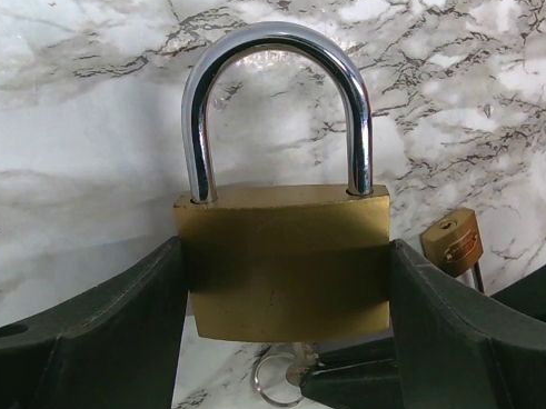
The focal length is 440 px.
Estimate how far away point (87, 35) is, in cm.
12.7
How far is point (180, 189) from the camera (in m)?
0.15
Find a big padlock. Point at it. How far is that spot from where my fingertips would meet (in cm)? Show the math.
Where the fingertips would meet: at (290, 250), depth ≈ 14.9 cm
Big padlock: at (289, 265), depth ≈ 13.5 cm
Ahead = object depth - fingertip depth = 13.5 - 14.9 = -1.4 cm
Right of the fingertips ≈ 0.0 cm
Down from the fingertips ≈ 0.3 cm
Straight-line distance = √(ahead² + right² + down²) = √((-1.4)² + 0.0² + 0.3²) = 1.4 cm
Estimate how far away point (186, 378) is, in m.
0.16
